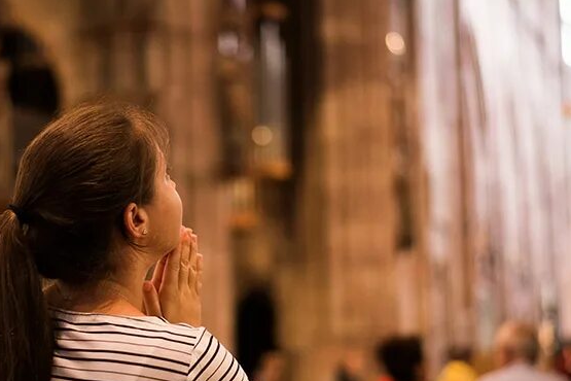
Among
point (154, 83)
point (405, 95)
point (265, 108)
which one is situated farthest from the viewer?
point (405, 95)

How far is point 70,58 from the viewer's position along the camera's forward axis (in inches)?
566

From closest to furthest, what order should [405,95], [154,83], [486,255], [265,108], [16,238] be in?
[16,238] → [154,83] → [265,108] → [405,95] → [486,255]

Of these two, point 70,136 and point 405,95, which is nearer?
point 70,136

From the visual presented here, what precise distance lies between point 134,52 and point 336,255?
4793 mm

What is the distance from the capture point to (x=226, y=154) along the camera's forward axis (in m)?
14.1

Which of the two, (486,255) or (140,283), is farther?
(486,255)

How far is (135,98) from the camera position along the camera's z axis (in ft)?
42.1

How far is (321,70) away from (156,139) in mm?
15076

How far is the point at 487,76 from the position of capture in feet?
87.6

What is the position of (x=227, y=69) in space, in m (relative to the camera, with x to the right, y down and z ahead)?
(-0.62, -1.30, 14.09)

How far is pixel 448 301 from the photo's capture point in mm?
20305

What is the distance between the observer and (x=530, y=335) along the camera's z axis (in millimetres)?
7641

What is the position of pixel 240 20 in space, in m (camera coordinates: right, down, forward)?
(-0.50, -1.86, 14.26)

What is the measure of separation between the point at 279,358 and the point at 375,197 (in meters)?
5.04

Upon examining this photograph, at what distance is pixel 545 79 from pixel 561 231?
3.79m

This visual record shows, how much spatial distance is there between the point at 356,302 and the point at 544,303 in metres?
13.8

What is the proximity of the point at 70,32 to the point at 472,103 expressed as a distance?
1218 centimetres

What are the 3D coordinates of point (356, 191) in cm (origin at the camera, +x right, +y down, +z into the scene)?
(92, 1, 1694)

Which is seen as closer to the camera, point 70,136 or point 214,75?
point 70,136

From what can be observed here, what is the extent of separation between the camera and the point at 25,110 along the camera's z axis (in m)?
15.7

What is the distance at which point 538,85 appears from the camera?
31.9 m

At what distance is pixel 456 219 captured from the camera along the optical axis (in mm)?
22217
